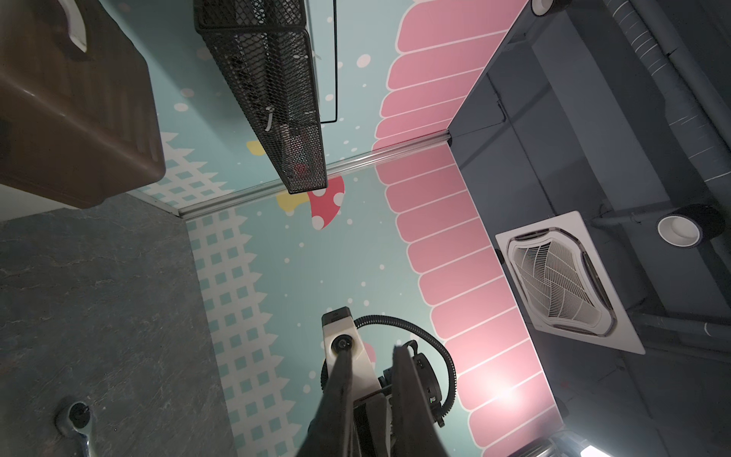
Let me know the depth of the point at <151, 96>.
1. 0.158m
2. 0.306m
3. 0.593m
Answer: 2
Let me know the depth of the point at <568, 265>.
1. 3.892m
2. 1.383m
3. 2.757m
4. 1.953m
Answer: 4
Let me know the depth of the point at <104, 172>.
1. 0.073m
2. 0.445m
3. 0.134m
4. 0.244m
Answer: 4
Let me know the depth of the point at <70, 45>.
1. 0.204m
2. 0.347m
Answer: 1
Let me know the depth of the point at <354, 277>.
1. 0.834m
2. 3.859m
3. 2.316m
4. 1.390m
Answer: 1
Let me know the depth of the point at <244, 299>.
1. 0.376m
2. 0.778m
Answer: 2
